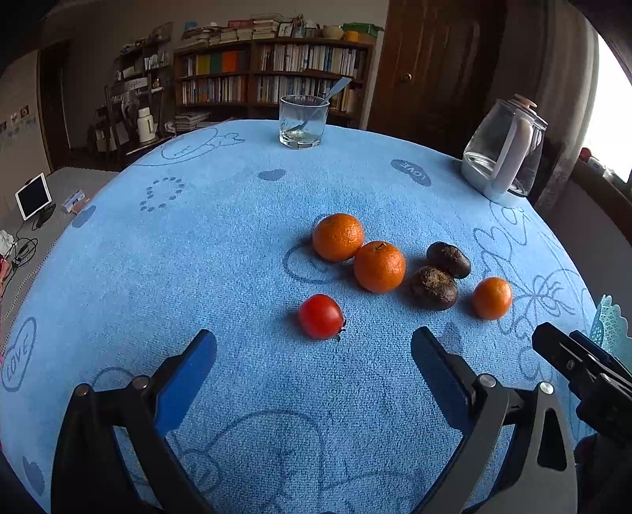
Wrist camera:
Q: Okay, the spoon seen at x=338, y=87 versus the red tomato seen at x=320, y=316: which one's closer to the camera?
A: red tomato
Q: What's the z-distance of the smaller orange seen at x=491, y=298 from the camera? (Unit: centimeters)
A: 15.5
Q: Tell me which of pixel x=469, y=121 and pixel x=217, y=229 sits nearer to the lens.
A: pixel x=217, y=229
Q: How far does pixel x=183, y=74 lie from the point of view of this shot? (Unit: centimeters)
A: 142.3
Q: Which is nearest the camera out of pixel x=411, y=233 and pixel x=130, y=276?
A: pixel x=130, y=276
